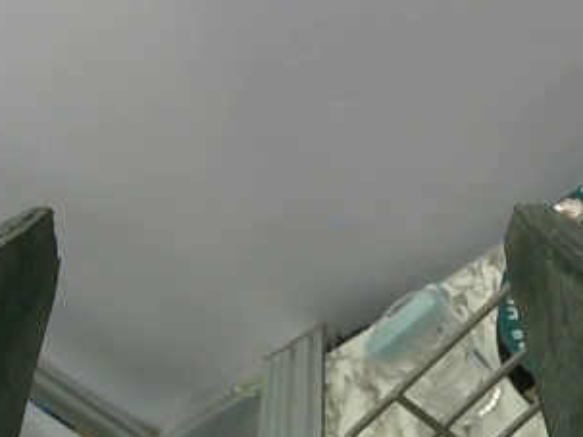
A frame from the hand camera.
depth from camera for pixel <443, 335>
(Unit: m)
About 0.684 m from the camera.
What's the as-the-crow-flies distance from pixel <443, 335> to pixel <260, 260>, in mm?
My estimate is 234 mm.
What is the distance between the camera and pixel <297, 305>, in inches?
It's roughly 34.4 in from the lens.
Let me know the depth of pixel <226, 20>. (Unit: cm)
It's roughly 66.9 cm from the lens.
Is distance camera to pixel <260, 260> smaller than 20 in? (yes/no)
no
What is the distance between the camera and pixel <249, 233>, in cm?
The depth is 81.5 cm.
